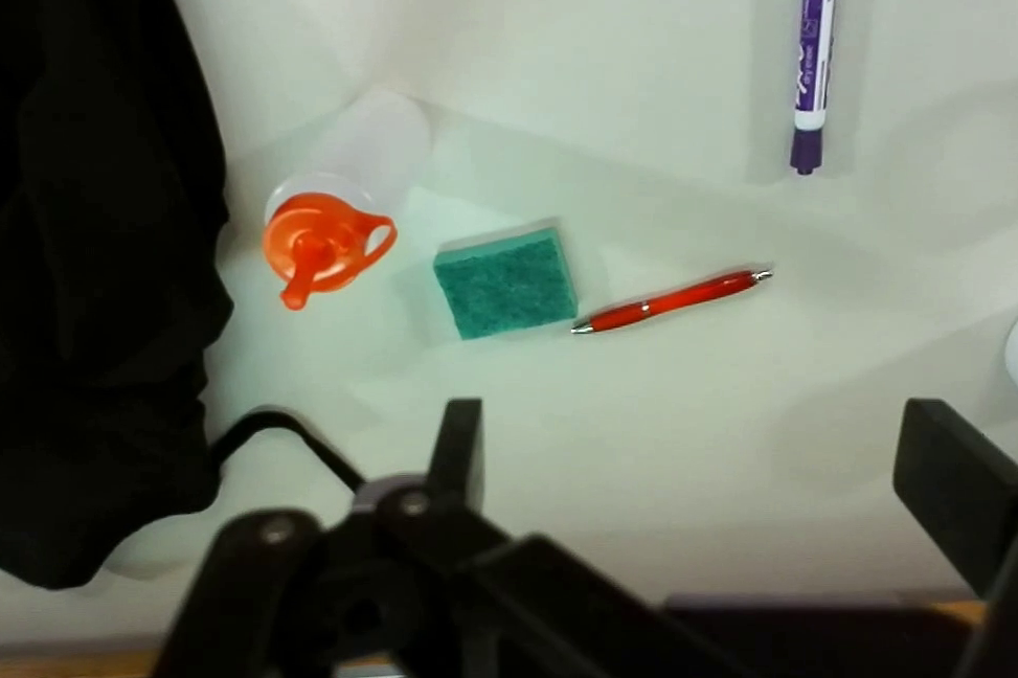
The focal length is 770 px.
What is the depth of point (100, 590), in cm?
67.9
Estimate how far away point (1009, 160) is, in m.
0.464
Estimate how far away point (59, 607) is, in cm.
69.5
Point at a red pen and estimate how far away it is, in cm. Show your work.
Position in the image: (734, 283)
Edge pixels: (571, 330), (772, 272)
Span in pixels = sqrt((772 - 571)^2 + (330 - 272)^2) = 209 px
True span ≈ 13.8 cm
Distance = focal length * true span / span in pixels = 770 * 13.8 / 209 = 50.8 cm
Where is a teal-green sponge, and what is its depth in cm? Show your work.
Position in the image: (502, 277)
Edge pixels: (447, 299), (567, 271)
Span in pixels = sqrt((567 - 447)^2 + (299 - 271)^2) = 123 px
True span ≈ 8.1 cm
Distance = focal length * true span / span in pixels = 770 * 8.1 / 123 = 50.7 cm
